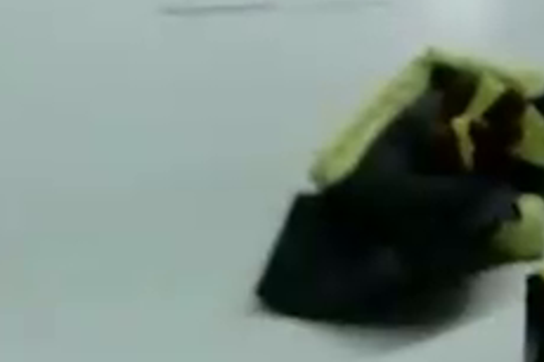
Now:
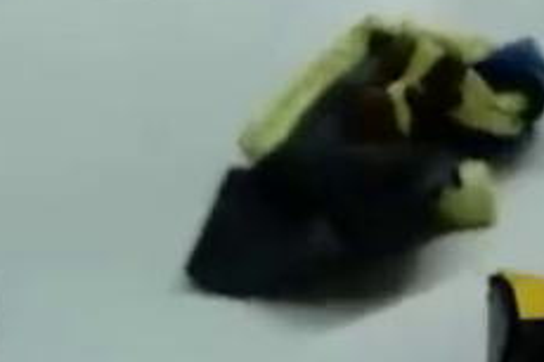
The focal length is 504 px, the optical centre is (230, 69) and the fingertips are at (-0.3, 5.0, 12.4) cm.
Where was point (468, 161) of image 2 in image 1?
[526, 195]
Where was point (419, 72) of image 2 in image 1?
[482, 106]
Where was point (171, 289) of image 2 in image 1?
[238, 310]
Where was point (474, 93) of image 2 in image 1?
[533, 128]
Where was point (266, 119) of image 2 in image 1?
[335, 148]
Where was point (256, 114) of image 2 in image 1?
[326, 143]
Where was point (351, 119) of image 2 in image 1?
[417, 151]
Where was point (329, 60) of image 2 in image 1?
[395, 92]
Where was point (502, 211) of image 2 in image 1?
out of view
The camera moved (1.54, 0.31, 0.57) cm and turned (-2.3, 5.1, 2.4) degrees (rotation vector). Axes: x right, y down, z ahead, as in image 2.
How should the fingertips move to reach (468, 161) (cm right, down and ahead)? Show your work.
Same point in image 1: (526, 195)
Lens distortion: too large to triangulate
Depth ≈ 26.8 cm
Right of the camera ≈ 13.9 cm
Down from the camera ≈ 5.4 cm
Offset = (right, down, depth) - fingertips = (13.9, 5.4, 26.8) - (-0.3, 5.0, 12.4) = (14.2, 0.4, 14.4) cm
If I closed now, would that point be between the fingertips? no
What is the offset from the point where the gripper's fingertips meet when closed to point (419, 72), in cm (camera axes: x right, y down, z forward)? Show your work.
Same point in image 1: (482, 106)
Lens distortion: too large to triangulate
Depth ≈ 28.6 cm
Right of the camera ≈ 11.3 cm
Down from the camera ≈ 0.2 cm
Offset = (right, down, depth) - fingertips = (11.3, 0.2, 28.6) - (-0.3, 5.0, 12.4) = (11.6, -4.8, 16.2) cm
If I closed now, would that point be between the fingertips? no
